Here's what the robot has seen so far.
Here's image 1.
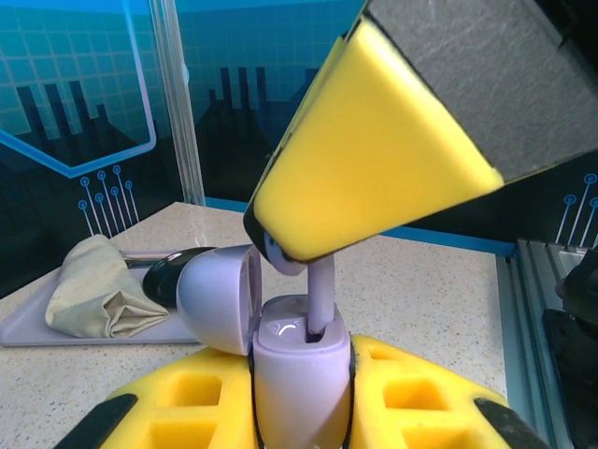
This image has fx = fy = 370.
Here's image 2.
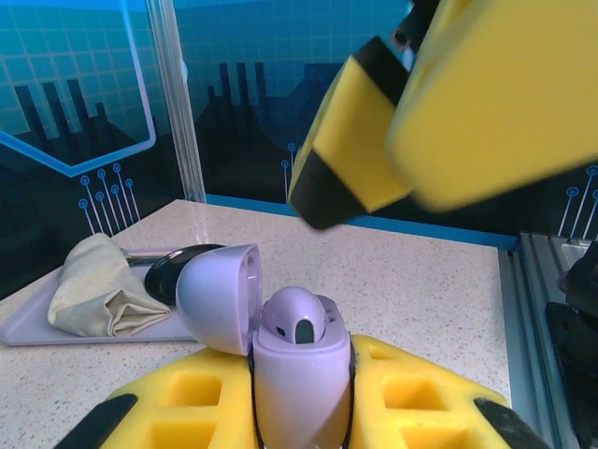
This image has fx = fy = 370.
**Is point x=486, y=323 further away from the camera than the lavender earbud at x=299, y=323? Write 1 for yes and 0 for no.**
1

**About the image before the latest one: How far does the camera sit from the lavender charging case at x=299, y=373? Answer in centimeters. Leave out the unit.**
6.7

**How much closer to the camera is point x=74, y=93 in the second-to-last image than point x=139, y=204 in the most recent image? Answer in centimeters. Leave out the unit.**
16.2

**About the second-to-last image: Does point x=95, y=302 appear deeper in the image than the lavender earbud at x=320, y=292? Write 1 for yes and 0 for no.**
1

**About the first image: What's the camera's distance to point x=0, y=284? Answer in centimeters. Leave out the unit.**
56.0

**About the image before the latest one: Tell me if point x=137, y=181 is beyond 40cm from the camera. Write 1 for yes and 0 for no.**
1

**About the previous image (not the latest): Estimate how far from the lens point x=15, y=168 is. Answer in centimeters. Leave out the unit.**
55.8

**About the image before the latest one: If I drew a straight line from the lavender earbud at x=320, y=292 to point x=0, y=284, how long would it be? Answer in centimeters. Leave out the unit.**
67.8

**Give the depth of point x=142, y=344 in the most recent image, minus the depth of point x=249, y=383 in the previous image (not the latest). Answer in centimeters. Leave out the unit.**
39.1

